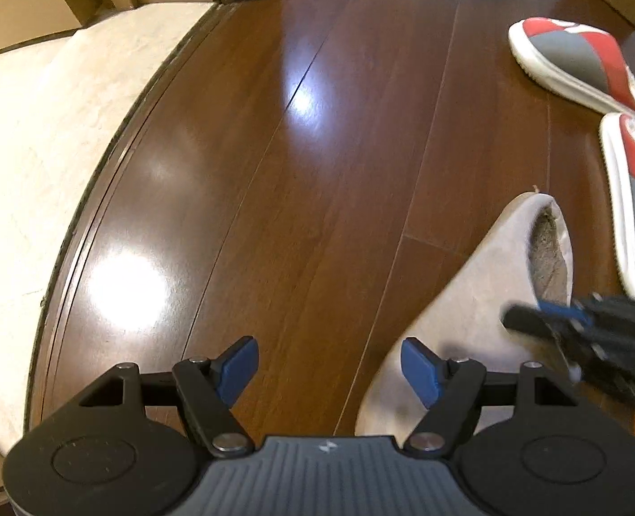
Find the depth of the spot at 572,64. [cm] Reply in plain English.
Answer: It's roughly 27.1 cm from the lens.
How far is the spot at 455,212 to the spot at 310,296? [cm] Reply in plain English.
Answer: 15.2 cm or so.
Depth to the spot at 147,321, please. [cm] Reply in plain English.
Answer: 27.1 cm, roughly.
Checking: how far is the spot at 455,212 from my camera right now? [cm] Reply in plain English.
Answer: 28.9 cm, roughly.
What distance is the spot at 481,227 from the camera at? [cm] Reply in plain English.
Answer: That's 28.6 cm.
